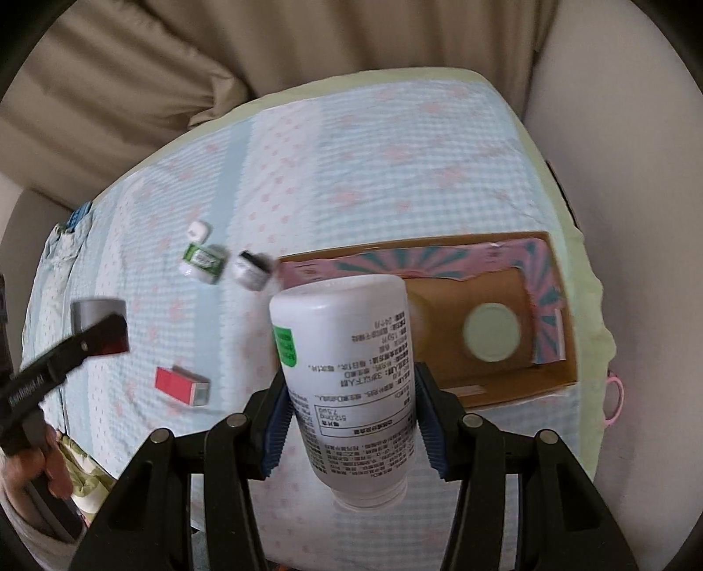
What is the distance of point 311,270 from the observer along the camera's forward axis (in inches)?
12.26

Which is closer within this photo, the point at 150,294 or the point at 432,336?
the point at 432,336

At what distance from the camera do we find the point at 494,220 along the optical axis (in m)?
0.338

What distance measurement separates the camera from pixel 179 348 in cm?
41.4

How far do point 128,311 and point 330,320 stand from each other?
65.7 cm

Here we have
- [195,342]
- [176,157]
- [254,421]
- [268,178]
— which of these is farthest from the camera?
[176,157]

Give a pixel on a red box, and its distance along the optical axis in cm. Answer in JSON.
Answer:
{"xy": [181, 384], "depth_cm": 35.8}

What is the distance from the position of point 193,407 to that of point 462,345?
0.436 m

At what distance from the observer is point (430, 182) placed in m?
0.374

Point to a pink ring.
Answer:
(615,395)

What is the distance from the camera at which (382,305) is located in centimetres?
7.9

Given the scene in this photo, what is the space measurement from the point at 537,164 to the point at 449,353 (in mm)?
359

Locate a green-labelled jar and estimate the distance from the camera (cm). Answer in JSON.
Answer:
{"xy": [202, 263], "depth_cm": 39.0}

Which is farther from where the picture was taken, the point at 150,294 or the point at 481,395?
the point at 150,294

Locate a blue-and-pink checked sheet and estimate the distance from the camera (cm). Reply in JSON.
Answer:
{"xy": [374, 175], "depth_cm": 40.1}

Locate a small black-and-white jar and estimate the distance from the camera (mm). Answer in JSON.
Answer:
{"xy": [251, 270], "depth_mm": 374}

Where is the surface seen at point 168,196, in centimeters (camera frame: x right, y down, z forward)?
(-46.9, -25.7, 53.5)

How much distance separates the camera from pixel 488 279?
1.042ft

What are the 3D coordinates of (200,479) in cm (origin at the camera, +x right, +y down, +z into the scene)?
(-26.4, 31.6, 33.3)

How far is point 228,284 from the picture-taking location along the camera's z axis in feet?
1.374

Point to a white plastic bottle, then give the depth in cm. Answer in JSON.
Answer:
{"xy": [346, 374], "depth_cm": 7.7}

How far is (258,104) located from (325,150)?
1.116 feet

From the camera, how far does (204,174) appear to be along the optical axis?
0.516m
